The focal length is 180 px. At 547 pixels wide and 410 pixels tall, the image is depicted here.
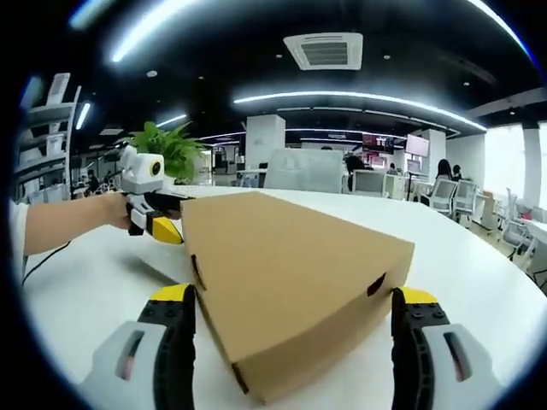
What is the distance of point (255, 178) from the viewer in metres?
4.256

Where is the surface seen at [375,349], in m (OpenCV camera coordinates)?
(0.082, 0.132, 0.112)

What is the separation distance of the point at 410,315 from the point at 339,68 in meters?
3.023

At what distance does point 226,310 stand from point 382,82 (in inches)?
149.49

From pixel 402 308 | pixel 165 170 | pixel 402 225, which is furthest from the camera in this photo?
pixel 165 170

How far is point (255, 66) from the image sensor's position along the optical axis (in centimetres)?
227.0

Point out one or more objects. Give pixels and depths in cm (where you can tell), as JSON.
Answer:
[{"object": "green plant", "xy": [167, 145], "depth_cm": 52.5}, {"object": "box", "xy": [282, 265], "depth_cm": 10.3}, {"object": "round white table", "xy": [479, 256]}]

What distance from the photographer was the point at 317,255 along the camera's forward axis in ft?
0.376

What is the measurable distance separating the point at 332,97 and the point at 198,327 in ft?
15.281

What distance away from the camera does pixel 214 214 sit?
0.642 feet

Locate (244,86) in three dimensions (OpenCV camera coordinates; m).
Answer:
(-0.884, -2.479, 2.996)

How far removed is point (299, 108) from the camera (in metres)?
4.504

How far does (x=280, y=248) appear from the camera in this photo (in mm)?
123

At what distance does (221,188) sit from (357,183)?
5.607 feet

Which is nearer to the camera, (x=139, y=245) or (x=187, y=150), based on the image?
(x=139, y=245)

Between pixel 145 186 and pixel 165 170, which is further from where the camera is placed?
pixel 165 170

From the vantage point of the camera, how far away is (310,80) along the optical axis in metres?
2.788

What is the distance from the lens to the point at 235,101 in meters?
3.667
